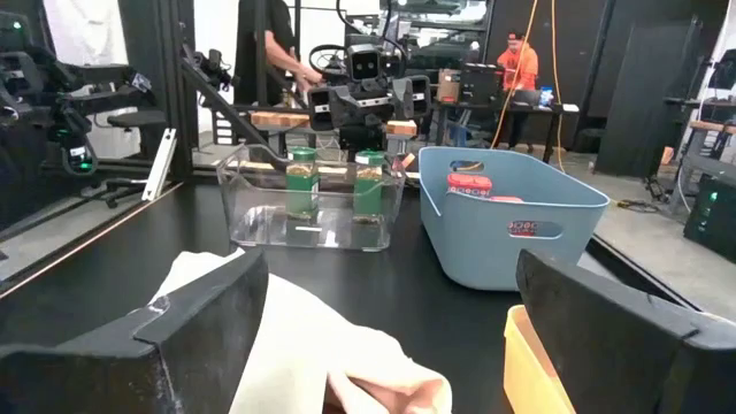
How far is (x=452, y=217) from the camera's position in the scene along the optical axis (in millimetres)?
417

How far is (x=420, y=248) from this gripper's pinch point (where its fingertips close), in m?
0.436

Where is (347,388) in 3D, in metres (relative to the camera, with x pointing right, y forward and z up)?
(-0.011, 0.212, -0.106)

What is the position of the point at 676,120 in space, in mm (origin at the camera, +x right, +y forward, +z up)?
(3200, 3800, 855)

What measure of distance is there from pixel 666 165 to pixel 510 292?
15.877 feet

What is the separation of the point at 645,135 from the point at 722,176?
4.934 feet

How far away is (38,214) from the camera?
2.412 m

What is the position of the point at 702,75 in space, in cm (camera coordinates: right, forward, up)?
(333.9, 367.0, 127.0)

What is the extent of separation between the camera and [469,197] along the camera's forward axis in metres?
0.389

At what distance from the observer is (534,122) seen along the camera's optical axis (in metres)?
4.395

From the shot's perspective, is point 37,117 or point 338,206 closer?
point 338,206

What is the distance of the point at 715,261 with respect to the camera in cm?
246.9

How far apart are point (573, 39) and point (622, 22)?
1.737 feet

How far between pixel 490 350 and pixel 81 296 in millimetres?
415

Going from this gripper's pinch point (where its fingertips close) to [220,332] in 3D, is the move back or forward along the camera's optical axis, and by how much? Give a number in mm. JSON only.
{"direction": "back", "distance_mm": 33}

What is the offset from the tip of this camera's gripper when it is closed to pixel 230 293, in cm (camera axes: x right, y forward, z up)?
(-4.0, -2.9, -0.1)

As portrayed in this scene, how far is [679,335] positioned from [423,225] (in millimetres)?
562

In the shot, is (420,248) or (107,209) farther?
(107,209)

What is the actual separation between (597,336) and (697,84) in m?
5.036

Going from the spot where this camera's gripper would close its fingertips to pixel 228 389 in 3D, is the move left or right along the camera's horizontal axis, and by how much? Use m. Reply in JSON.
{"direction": "left", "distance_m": 0.041}

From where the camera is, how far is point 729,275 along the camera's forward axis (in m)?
2.289

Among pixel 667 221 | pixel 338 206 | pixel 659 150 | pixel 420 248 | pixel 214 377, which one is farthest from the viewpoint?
pixel 659 150

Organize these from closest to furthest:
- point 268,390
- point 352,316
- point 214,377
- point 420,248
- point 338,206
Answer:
point 214,377 < point 268,390 < point 352,316 < point 338,206 < point 420,248

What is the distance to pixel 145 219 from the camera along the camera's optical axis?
57.2cm

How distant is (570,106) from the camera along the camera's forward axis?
409.8 cm

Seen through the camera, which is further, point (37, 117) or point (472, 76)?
point (472, 76)

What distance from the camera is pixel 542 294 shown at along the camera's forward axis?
0.094 metres
